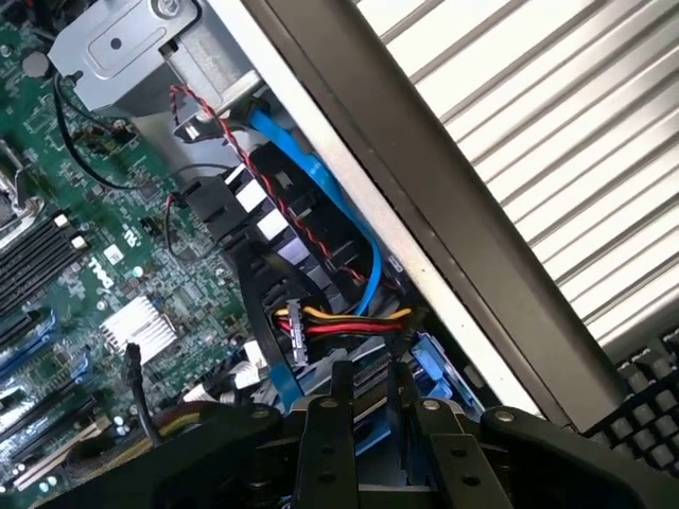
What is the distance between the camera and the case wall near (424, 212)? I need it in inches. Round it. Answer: 7 inches.
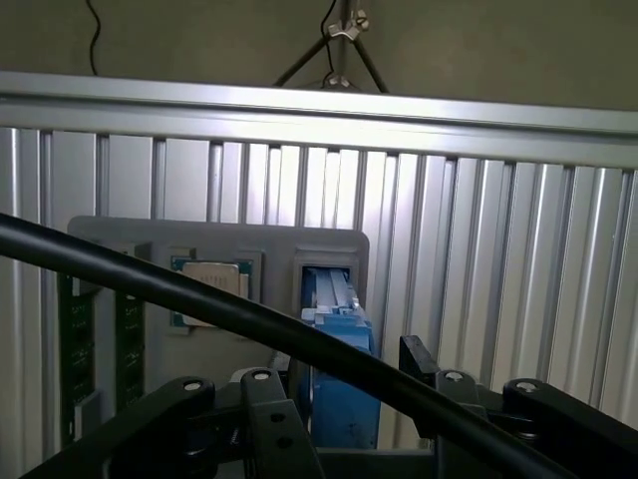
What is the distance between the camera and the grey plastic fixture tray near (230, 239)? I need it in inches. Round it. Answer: 10 inches.
